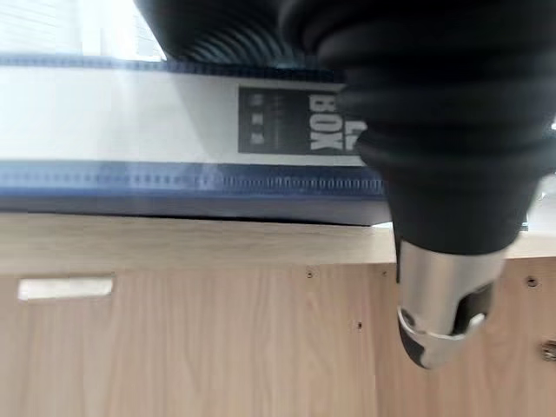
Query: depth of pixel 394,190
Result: 2.6 inches
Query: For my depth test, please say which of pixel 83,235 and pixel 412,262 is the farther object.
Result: Pixel 83,235
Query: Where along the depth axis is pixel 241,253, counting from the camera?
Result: 4.1 inches
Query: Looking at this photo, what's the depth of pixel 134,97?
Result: 3.3 inches
